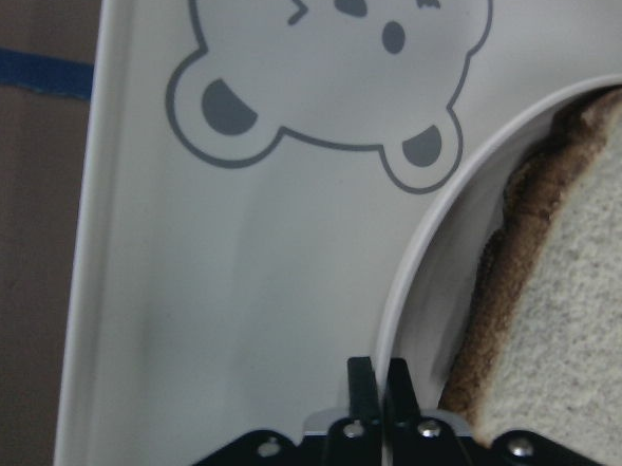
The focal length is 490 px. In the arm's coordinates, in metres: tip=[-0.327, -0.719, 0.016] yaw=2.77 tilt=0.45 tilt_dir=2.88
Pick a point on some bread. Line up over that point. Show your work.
Bread: pixel (565, 355)
Going straight down, the gripper lands at: (350, 370)
Error right in the picture: about 0.059 m
Error up in the picture: about 0.009 m
Picture right, in the arm's axes = (cos(yaw), sin(yaw)) = (cos(2.77), sin(2.77)) = (-0.932, 0.363)
Picture up, in the arm's axes = (-sin(yaw), cos(yaw)) = (-0.363, -0.932)
Move = error right * picture right + error up * picture up = 0.059 * (-0.932, 0.363) + 0.009 * (-0.363, -0.932) = (-0.058, 0.013) m
New position = tip + move = (-0.327, -0.719) + (-0.058, 0.013) = (-0.385, -0.706) m
Length of the move = sqrt((-0.058)^2 + 0.013^2) = 0.059 m
Lined up before moving (within 0.02 m)? 0.059 >= 0.02, so no
